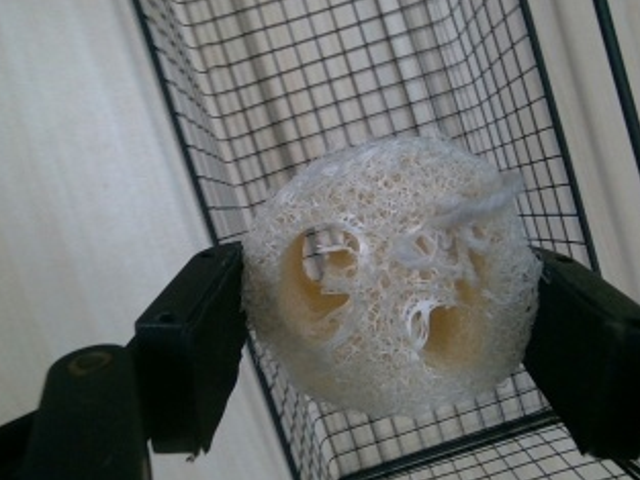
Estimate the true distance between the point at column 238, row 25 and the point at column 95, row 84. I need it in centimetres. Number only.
8.7
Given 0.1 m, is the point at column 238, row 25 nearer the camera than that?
no
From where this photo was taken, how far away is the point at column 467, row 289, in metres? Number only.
0.075
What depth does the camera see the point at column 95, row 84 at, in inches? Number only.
9.9
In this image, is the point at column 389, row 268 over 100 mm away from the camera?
no
